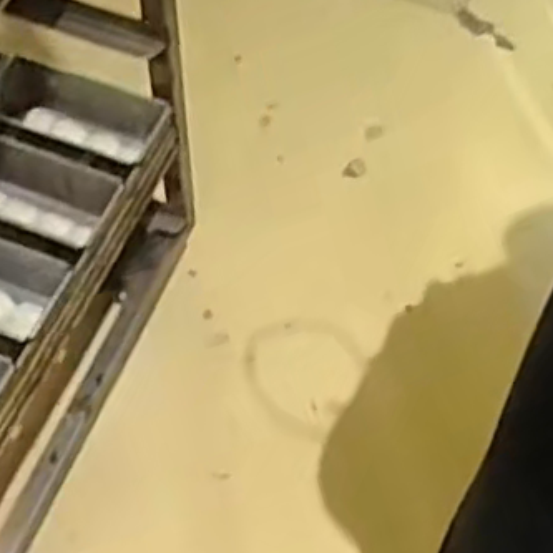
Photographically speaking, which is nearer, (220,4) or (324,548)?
(324,548)

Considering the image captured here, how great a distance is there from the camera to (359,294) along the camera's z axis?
158.7 cm

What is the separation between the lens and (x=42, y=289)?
1132mm

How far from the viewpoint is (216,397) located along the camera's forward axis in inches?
57.84

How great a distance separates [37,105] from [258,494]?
1.984 feet

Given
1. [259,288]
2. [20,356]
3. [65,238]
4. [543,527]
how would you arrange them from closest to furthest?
[543,527], [20,356], [65,238], [259,288]

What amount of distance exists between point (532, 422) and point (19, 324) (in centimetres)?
59.9

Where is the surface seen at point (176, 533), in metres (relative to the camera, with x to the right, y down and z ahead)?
(-0.137, 0.354, 1.372)

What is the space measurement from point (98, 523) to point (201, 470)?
0.16 meters

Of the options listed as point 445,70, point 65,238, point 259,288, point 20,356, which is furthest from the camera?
point 445,70

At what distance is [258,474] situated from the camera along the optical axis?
4.654 feet

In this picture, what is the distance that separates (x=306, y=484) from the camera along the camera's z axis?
4.631 ft

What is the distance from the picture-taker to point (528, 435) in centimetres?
76.9

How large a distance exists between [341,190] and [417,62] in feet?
0.92

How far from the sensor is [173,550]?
1.36 meters

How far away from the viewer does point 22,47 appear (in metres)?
1.26

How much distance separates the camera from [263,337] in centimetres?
152.0

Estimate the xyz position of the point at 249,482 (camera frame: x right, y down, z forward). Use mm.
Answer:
(-38, 291, 1412)

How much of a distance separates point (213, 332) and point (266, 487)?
25.1cm

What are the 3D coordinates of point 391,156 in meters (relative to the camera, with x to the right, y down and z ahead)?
(0.193, -0.201, 1.695)

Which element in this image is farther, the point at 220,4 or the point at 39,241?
the point at 220,4

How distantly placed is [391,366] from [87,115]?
0.57 meters

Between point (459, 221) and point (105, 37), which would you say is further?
point (459, 221)
